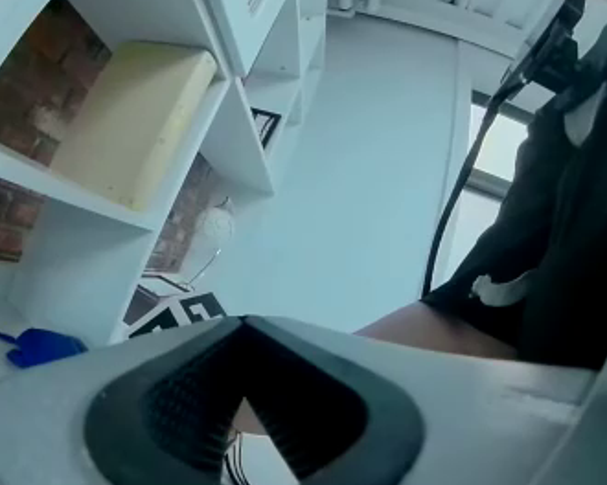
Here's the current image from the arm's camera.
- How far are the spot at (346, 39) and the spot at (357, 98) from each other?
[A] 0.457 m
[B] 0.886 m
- [A]
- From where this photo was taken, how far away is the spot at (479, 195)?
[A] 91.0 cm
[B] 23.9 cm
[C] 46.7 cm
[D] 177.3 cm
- [D]
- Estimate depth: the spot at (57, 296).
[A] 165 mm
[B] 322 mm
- [B]
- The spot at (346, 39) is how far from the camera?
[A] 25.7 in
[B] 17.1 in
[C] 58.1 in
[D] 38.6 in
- [C]
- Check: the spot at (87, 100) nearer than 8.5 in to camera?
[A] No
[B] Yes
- [A]
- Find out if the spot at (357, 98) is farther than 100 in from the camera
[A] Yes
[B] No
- [B]
